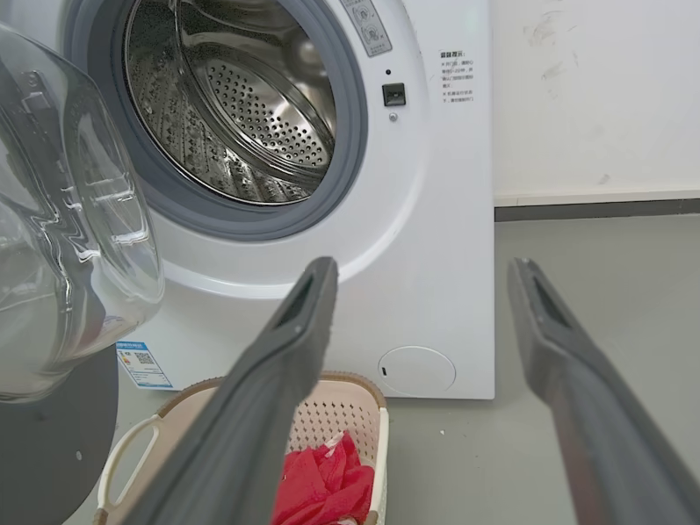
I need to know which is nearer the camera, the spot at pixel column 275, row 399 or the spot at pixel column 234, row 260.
the spot at pixel column 275, row 399
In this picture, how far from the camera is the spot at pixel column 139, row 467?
55.2 centimetres
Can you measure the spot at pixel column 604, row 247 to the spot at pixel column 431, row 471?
66.6 centimetres
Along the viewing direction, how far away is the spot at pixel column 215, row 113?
91.1 centimetres
